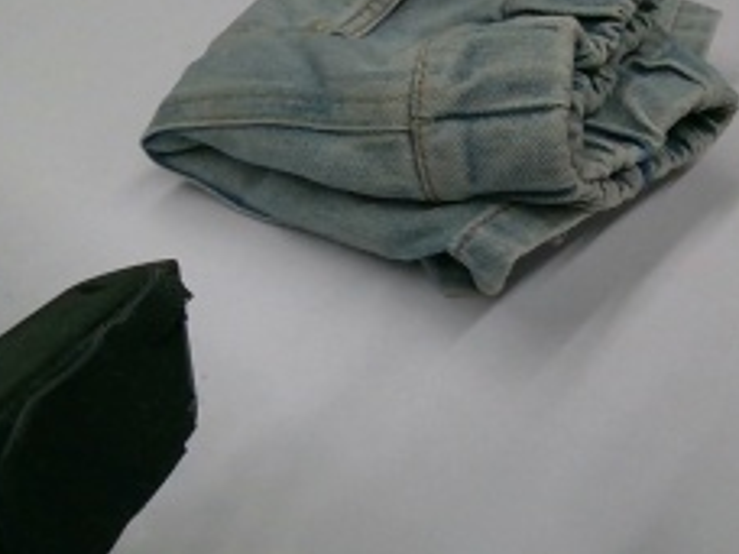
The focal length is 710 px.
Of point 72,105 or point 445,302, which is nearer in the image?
point 445,302

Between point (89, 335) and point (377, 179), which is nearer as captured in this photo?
point (89, 335)

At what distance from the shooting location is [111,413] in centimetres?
8.0

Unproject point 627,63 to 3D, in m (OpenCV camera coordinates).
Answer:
(0.091, -0.076, 0.237)

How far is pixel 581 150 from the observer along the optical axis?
190 mm

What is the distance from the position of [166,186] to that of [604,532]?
204mm

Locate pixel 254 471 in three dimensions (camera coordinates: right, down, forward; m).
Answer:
(-0.030, 0.053, 0.200)

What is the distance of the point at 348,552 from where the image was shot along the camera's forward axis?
181mm

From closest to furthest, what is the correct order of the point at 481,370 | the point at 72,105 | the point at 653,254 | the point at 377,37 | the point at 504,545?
the point at 504,545
the point at 481,370
the point at 653,254
the point at 377,37
the point at 72,105

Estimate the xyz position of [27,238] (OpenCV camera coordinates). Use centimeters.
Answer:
(-12.2, -1.4, 27.7)

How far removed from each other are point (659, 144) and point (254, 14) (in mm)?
167

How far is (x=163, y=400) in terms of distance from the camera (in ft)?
0.292

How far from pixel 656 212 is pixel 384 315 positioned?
0.107 metres

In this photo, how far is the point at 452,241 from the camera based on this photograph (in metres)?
0.204

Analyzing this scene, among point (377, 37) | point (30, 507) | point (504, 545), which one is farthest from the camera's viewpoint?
point (377, 37)

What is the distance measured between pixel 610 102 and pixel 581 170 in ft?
0.178

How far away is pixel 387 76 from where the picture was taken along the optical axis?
0.673 ft

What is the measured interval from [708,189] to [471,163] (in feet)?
0.365

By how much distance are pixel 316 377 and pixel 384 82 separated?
90 mm

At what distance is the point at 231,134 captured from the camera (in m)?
0.244

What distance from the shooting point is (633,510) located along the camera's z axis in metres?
0.176

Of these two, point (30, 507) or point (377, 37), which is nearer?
point (30, 507)

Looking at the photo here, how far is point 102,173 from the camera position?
0.297 m
